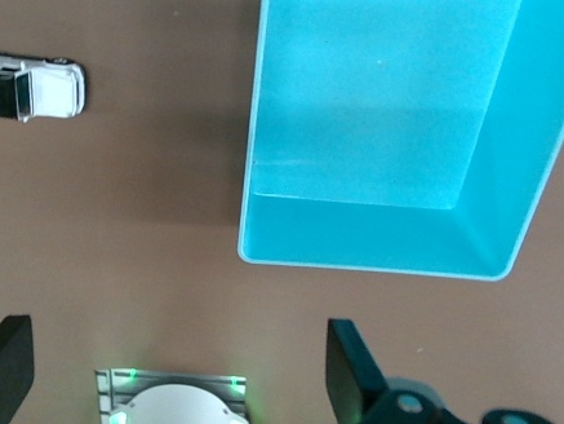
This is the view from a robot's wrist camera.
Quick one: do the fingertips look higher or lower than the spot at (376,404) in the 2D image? higher
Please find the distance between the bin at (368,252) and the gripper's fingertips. 0.329 metres
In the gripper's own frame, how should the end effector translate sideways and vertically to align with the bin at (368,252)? right: 0.151 metres, down: 0.068 metres
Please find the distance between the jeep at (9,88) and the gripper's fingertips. 0.343 metres
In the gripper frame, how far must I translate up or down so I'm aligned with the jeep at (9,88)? up: 0.081 metres
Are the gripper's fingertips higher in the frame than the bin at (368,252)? no
